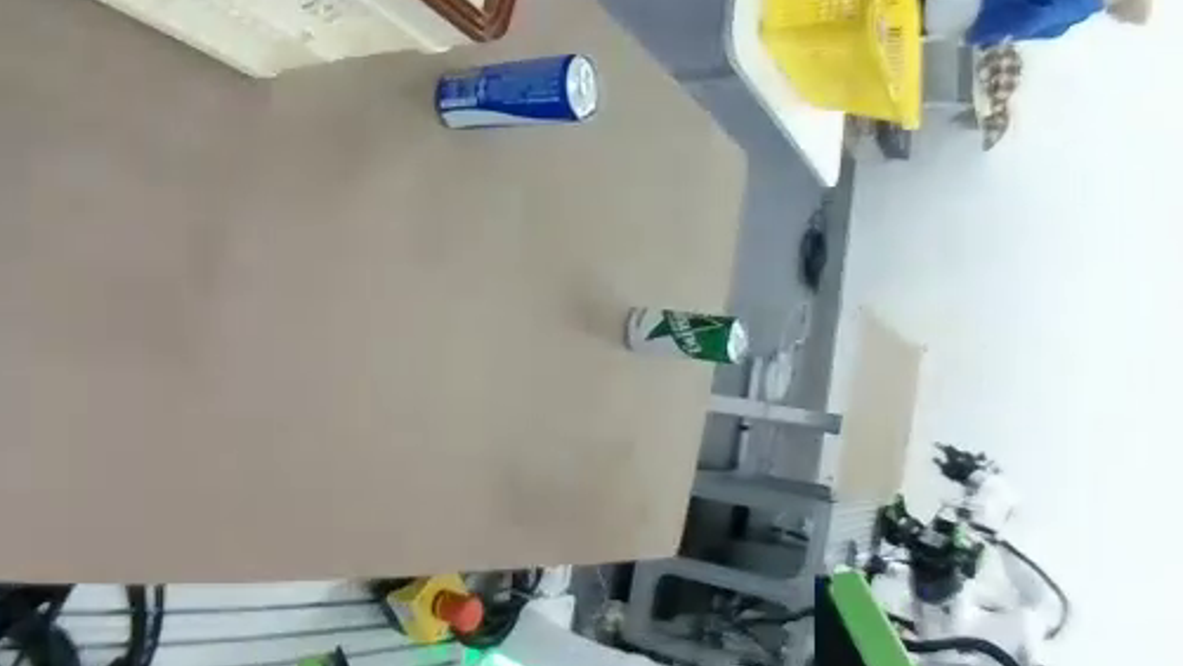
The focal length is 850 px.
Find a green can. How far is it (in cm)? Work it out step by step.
Location: (655, 331)
Endpoints: (625, 328), (748, 342)
Apparent size = √((748 - 625)² + (342 - 328)²) = 124 px
Actual size ≈ 14.3 cm
Depth = focal length · actual size / apparent size = 850 · 14.3 / 124 = 98.0 cm
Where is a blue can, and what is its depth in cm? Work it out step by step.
Location: (539, 90)
Endpoints: (514, 63), (518, 124)
Apparent size = √((518 - 514)² + (124 - 63)²) = 61 px
Actual size ≈ 4.8 cm
Depth = focal length · actual size / apparent size = 850 · 4.8 / 61 = 66.9 cm
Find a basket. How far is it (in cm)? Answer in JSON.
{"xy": [839, 29], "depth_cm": 112.7}
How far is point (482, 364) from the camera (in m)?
0.775
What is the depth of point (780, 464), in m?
3.926
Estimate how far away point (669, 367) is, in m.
1.078
